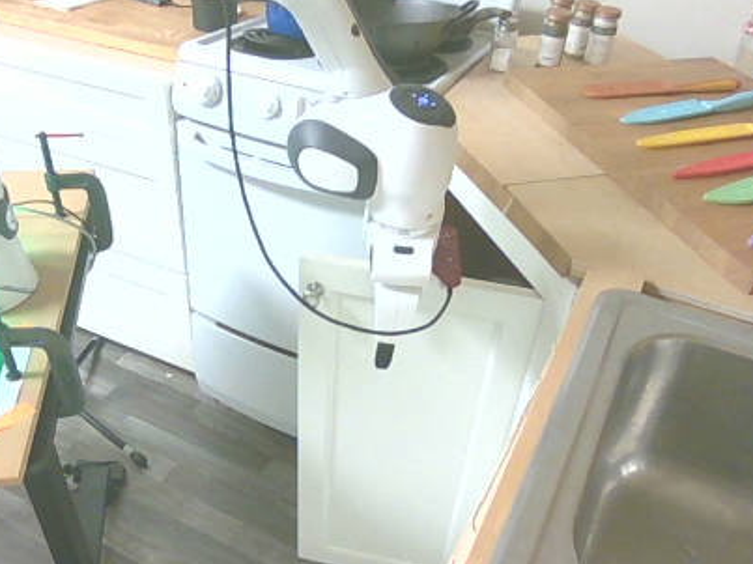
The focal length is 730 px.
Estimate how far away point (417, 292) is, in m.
0.788
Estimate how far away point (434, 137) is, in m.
0.717
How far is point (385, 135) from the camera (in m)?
0.728
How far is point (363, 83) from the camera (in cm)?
80.9
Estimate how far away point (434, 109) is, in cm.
71.8
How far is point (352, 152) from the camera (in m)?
0.739
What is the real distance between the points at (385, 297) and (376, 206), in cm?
9.9
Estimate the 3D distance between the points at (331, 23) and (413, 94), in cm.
13.9
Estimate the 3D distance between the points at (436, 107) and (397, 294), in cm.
19.7
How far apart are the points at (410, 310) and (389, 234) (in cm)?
8.6
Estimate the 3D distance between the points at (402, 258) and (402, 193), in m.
0.070
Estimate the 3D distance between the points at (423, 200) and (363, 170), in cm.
7.2
